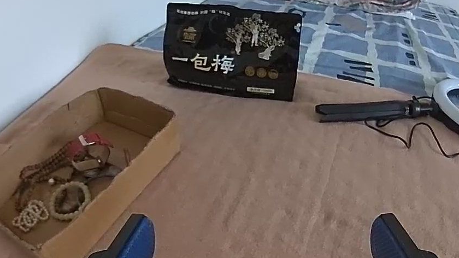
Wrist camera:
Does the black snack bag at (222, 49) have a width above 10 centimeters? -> Yes
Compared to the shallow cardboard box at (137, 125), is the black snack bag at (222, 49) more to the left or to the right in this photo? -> Right
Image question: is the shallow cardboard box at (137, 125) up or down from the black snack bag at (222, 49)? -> Down
